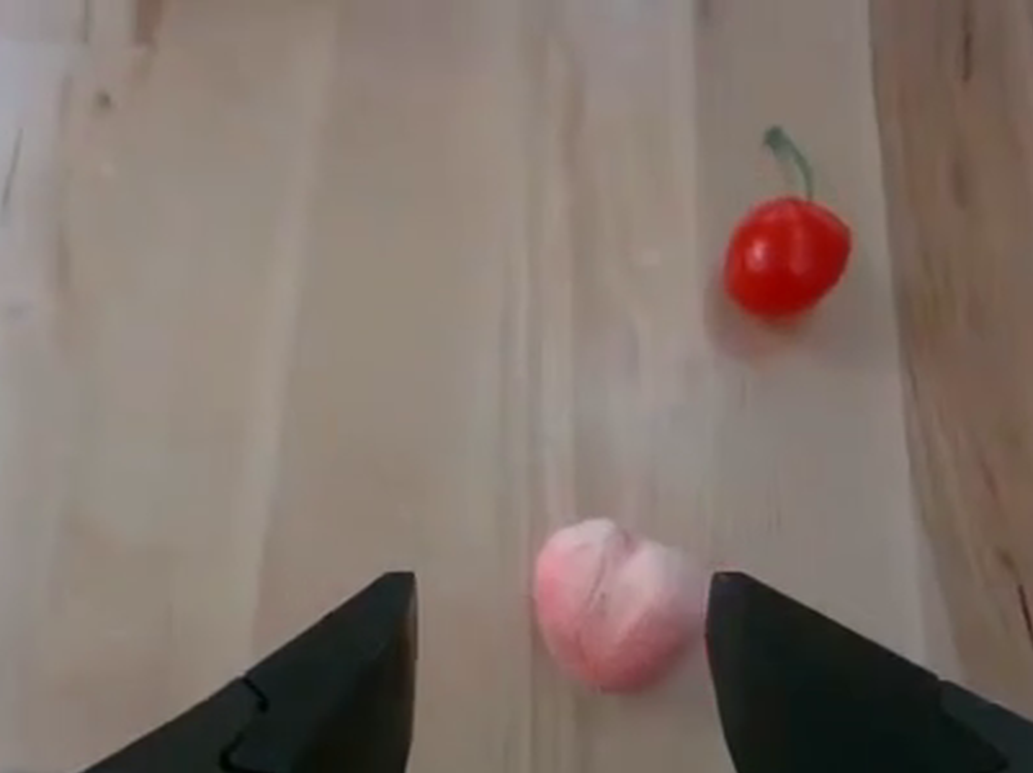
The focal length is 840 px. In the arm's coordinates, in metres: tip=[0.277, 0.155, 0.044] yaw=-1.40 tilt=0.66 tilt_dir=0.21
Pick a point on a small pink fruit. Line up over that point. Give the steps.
Small pink fruit: pixel (614, 606)
Spot straight below the gripper: (568, 648)
Error right in the picture ≈ 0.008 m
Error up in the picture ≈ 0.006 m
Picture right, in the arm's axes = (cos(yaw), sin(yaw)) = (cos(-1.40), sin(-1.40)) = (0.170, -0.985)
Picture up, in the arm's axes = (-sin(yaw), cos(yaw)) = (0.985, 0.170)
Move = error right · picture right + error up · picture up = 0.008 · (0.170, -0.985) + 0.006 · (0.985, 0.170) = (0.007, -0.007) m
New position = tip + move = (0.277, 0.155) + (0.007, -0.007) = (0.284, 0.148) m
Distance to move = √(0.007² + (-0.007)²) = 0.010 m
Lined up before the move (within 0.02 m)? 0.010 < 0.02, so yes
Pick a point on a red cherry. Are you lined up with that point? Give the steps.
Red cherry: pixel (784, 253)
Spot straight below the gripper: (568, 648)
Error right in the picture ≈ 0.046 m
Error up in the picture ≈ 0.078 m
Picture right, in the arm's axes = (cos(yaw), sin(yaw)) = (cos(-1.40), sin(-1.40)) = (0.170, -0.985)
Picture up, in the arm's axes = (-sin(yaw), cos(yaw)) = (0.985, 0.170)
Move = error right · picture right + error up · picture up = 0.046 · (0.170, -0.985) + 0.078 · (0.985, 0.170) = (0.085, -0.032) m
New position = tip + move = (0.277, 0.155) + (0.085, -0.032) = (0.362, 0.123) m
Distance to move = √(0.085² + (-0.032)²) = 0.091 m
Lined up (within 0.02 m)? 0.091 ≥ 0.02, so no
